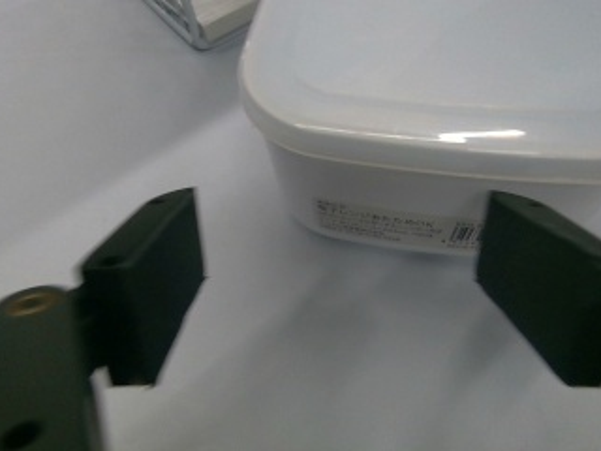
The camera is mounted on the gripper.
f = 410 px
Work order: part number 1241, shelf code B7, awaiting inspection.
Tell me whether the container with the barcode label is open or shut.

Shut, with its lid on

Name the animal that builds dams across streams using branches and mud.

Beaver

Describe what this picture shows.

A white lidded plastic container with a printed label sits on a pale surface between two dark gripper fingers, with part of a wire-framed object at the top edge.

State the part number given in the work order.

1241

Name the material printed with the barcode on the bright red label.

The label with the barcode is whitish, not bright red, and its material can't be told for certain.

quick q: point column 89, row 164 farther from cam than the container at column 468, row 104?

yes

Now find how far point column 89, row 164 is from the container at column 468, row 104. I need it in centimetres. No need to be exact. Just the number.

16

